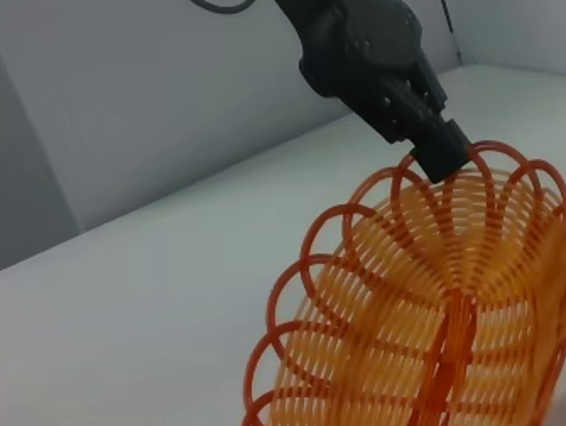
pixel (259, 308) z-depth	63 cm.
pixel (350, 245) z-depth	42 cm.
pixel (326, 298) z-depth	42 cm.
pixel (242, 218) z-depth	79 cm.
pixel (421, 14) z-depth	96 cm.
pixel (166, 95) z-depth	90 cm.
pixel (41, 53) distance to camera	86 cm.
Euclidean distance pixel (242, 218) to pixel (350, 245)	37 cm.
